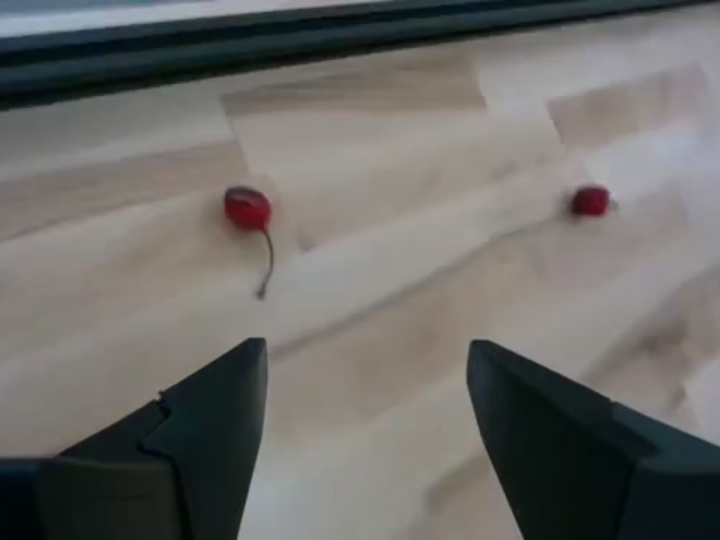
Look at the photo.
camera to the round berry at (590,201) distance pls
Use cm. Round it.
33 cm from the camera.
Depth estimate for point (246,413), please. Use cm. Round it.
The depth is 9 cm.
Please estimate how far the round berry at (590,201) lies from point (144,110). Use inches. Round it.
11 in or so.
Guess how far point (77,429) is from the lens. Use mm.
The camera is 178 mm from point (77,429).
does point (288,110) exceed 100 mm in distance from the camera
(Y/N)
Y
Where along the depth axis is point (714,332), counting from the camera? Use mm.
Close to 381 mm.
